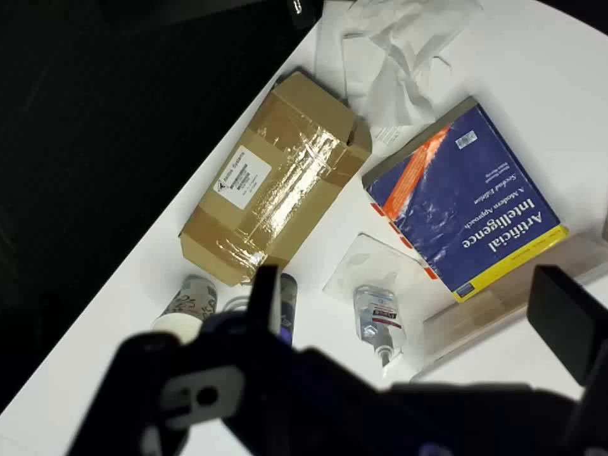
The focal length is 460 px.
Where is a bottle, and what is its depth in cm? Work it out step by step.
Pixel: (380, 331)
Opposite edges: (356, 329), (400, 319)
Apparent size = sqrt((400 - 356)^2 + (329 - 319)^2) = 45 px
Real size: about 6.9 cm
Distance from the camera = focal length * real size / apparent size = 460 * 6.9 / 45 = 70.5 cm
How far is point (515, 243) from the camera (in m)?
0.663
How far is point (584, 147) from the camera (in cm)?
64.7
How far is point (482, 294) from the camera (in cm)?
72.8
